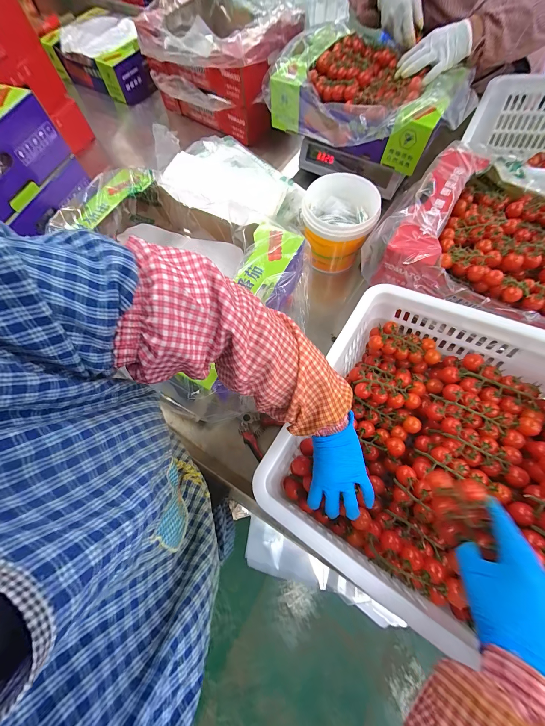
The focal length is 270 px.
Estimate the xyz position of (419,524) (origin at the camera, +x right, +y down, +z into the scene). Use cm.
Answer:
(21.3, 23.4, 38.9)

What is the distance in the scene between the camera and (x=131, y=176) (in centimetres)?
51.3

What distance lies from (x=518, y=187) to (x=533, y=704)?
2.422ft

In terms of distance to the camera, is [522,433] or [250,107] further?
[250,107]

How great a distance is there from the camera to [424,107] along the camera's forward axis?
0.55 meters

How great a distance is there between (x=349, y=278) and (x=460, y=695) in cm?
75.6

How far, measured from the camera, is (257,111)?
80.2cm

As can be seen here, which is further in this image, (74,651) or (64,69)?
(64,69)

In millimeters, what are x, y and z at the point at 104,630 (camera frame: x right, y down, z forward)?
(-99, 157, 157)

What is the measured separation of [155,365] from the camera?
20.2cm

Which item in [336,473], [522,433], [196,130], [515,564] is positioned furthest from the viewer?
[196,130]

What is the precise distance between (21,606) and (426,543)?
454mm

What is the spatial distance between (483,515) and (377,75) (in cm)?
95.1

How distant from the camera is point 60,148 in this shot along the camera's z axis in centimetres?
54.7

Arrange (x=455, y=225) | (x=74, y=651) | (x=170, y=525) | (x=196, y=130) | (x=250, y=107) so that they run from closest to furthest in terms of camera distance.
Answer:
(x=74, y=651) → (x=170, y=525) → (x=455, y=225) → (x=250, y=107) → (x=196, y=130)

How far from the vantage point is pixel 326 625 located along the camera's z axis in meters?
1.13

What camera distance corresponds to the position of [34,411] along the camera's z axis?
6.11 inches

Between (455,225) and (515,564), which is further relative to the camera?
(455,225)

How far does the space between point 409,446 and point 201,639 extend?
423mm

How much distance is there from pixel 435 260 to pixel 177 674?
566 millimetres

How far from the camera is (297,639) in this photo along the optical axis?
3.306ft

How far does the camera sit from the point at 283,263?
1.391 feet

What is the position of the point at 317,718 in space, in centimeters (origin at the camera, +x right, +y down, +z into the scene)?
(15.6, 124.6, 93.8)
